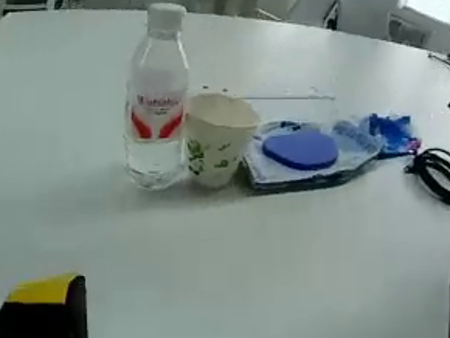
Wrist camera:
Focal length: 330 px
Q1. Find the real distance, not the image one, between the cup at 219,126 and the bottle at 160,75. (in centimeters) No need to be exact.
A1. 7 centimeters

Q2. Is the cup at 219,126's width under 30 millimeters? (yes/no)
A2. No

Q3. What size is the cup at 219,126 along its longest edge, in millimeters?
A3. 92 millimeters

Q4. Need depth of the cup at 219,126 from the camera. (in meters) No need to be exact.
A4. 0.29 meters

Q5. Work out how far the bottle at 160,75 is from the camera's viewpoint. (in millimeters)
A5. 249 millimeters

